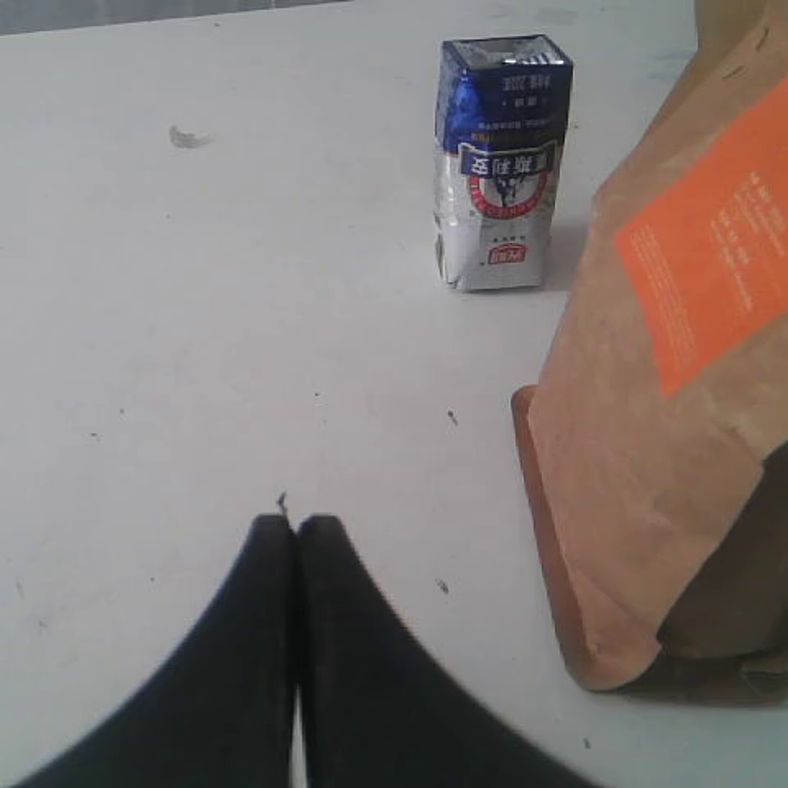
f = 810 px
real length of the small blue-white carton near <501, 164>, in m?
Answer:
0.105 meters
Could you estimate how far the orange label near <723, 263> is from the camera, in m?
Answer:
0.187 meters
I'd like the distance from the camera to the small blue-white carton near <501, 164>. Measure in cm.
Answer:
33.1 centimeters
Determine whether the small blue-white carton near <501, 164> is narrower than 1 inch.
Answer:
No
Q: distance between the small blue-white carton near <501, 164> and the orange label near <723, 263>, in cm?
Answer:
15.6 centimeters
